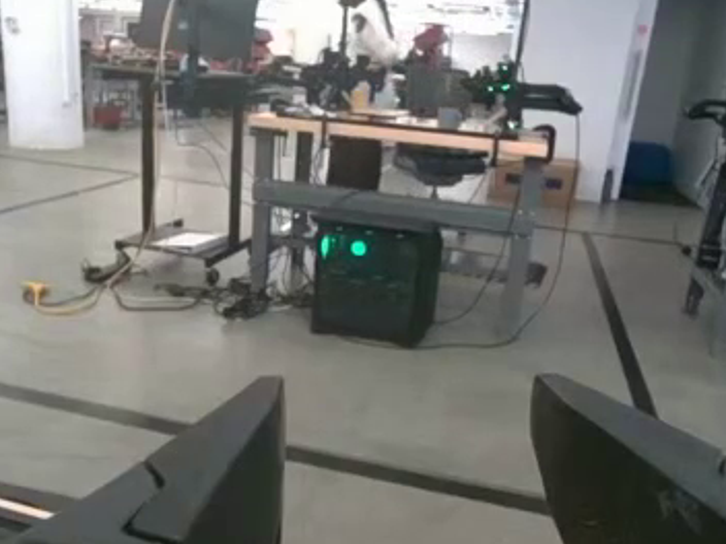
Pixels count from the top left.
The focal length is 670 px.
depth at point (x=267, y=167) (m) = 2.9
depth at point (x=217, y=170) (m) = 4.8
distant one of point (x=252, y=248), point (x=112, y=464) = point (x=252, y=248)
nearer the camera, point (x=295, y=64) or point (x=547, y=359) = point (x=547, y=359)
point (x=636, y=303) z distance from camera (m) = 3.3
